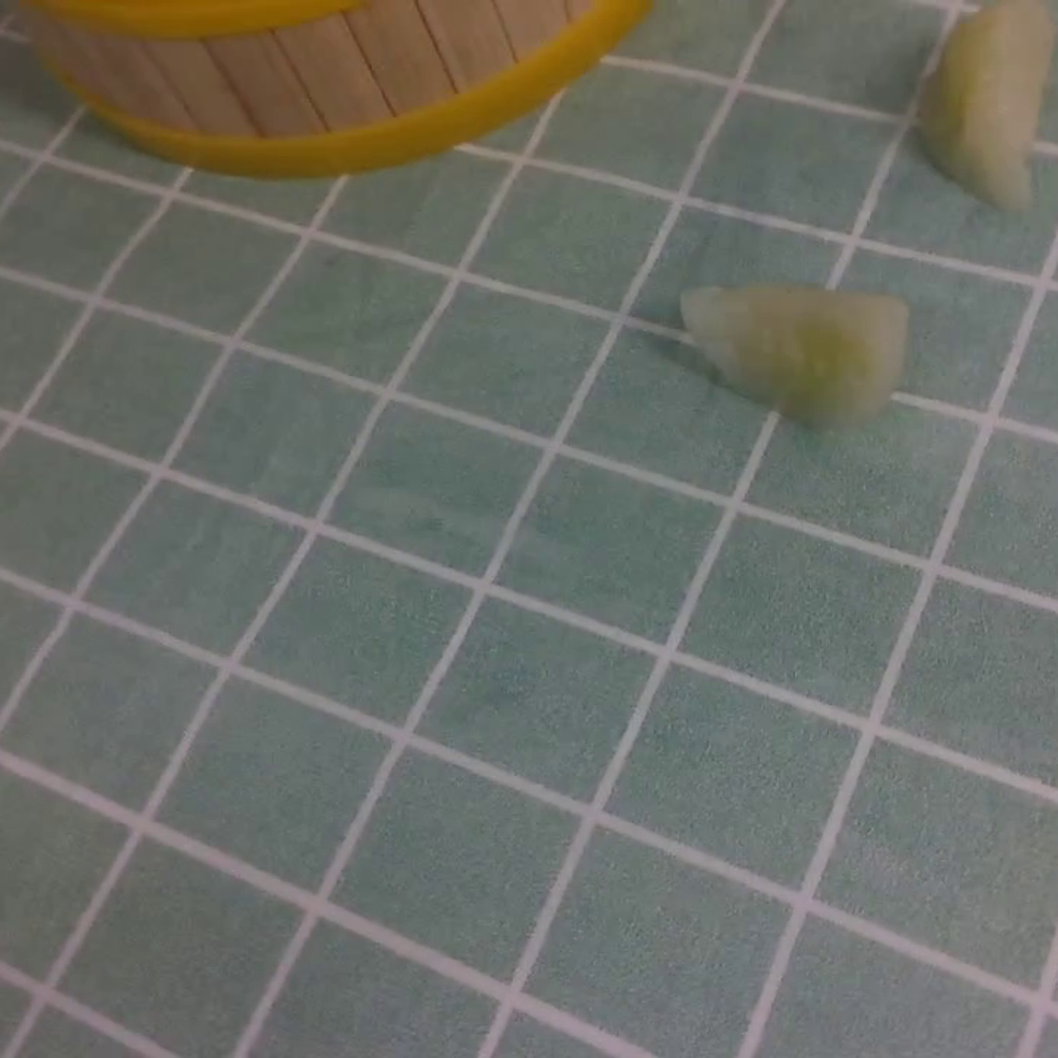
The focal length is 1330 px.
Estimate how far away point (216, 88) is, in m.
0.356
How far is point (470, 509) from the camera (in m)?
0.327
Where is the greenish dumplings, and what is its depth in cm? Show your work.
Position in the image: (805, 350)
Opposite edges: (784, 415), (797, 285)
Apparent size = sqrt((797 - 784)^2 + (415 - 285)^2) = 131 px
True size: about 3.1 cm
Distance from the camera = focal length * true size / apparent size = 1330 * 3.1 / 131 = 31.5 cm
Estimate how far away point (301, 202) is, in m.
0.380
